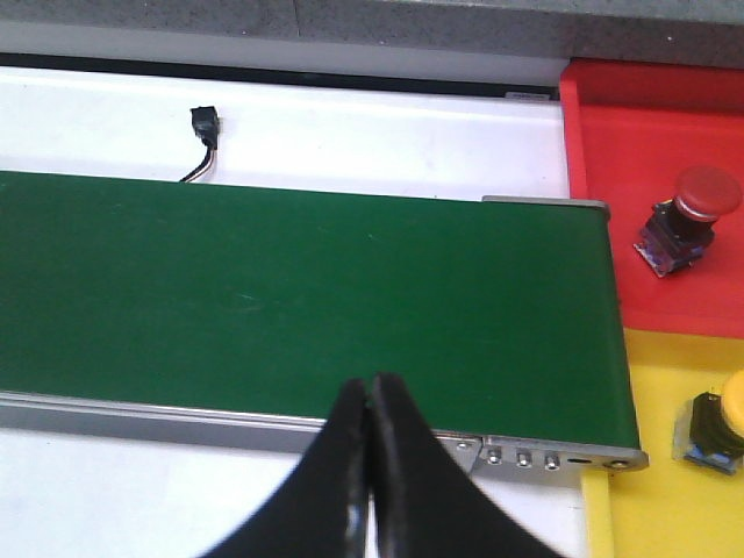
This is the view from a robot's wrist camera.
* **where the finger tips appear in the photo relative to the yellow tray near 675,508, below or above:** above
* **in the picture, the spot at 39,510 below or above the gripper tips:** below
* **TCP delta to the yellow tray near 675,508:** right: 169 mm, down: 172 mm, forward: 160 mm
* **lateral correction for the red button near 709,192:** right
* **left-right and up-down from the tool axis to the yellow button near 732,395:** right: 176 mm, down: 90 mm
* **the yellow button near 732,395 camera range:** 286 mm
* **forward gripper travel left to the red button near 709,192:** 247 mm
